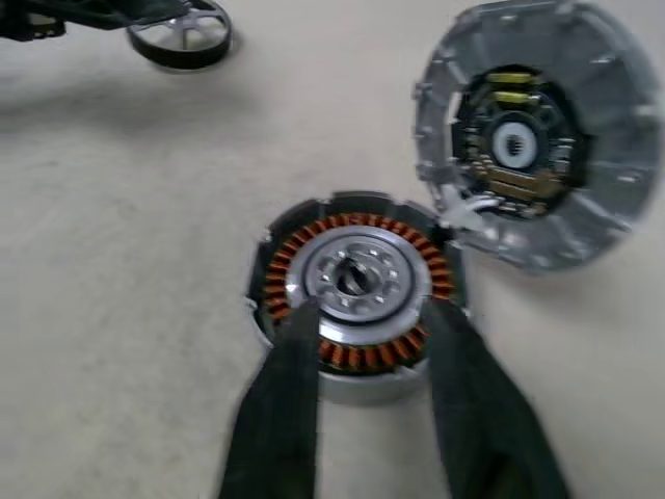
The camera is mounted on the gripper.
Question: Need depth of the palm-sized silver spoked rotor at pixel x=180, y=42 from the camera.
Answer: roughly 328 millimetres

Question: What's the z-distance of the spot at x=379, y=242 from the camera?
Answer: roughly 172 millimetres

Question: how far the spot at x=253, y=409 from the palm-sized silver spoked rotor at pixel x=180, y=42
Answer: roughly 344 millimetres

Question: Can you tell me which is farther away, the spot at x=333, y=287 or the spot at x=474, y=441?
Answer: the spot at x=333, y=287

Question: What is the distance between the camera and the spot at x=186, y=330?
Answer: roughly 169 millimetres

